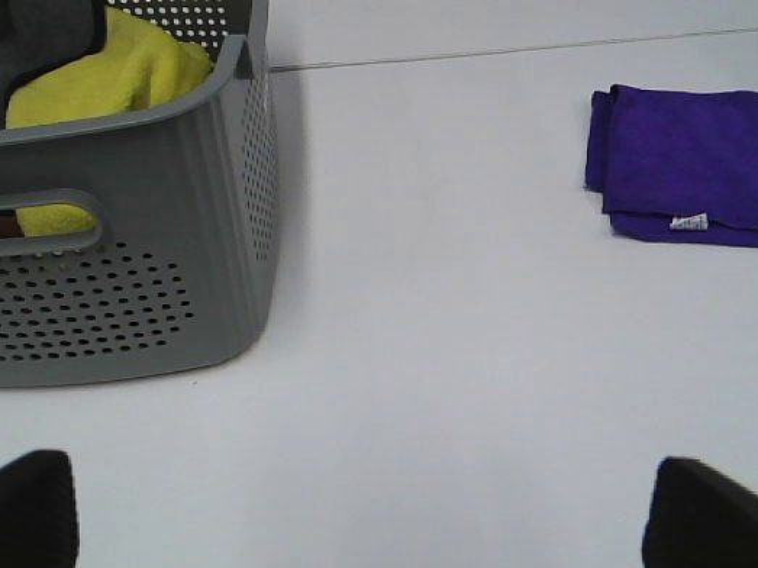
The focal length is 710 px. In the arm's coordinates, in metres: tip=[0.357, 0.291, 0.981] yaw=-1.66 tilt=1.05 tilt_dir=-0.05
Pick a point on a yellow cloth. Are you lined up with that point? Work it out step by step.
Yellow cloth: pixel (112, 74)
Going straight down, the gripper lands: below the image
Gap right in the image ≈ -0.171 m
Gap up in the image ≈ 0.366 m
Image right, in the arm's axes = (cos(yaw), sin(yaw)) = (cos(-1.66), sin(-1.66)) = (-0.089, -0.996)
Image up, in the arm's axes = (-sin(yaw), cos(yaw)) = (0.996, -0.089)
Move = gap right · image right + gap up · image up = -0.171 · (-0.089, -0.996) + 0.366 · (0.996, -0.089) = (0.380, 0.138) m
New position = tip + move = (0.357, 0.291) + (0.380, 0.138) = (0.737, 0.429) m
Distance to move = √(0.380² + 0.138²) = 0.404 m
Lined up (within 0.02 m)? 0.404 ≥ 0.02, so no
